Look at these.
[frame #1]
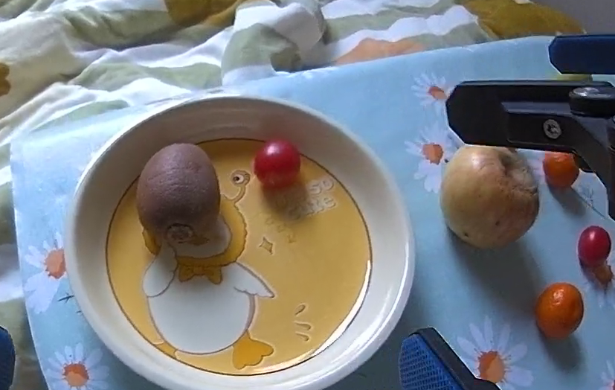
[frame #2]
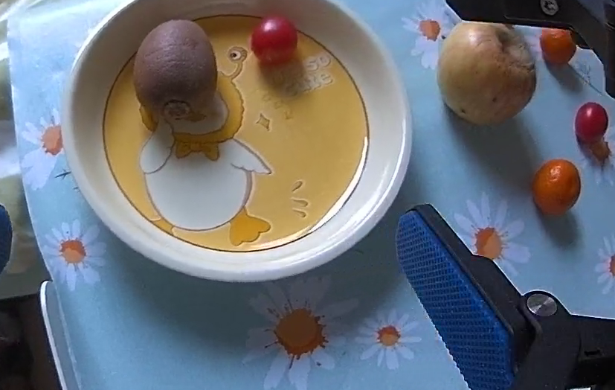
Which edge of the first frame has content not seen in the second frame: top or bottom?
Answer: top
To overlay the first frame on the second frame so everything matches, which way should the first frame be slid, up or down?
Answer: up
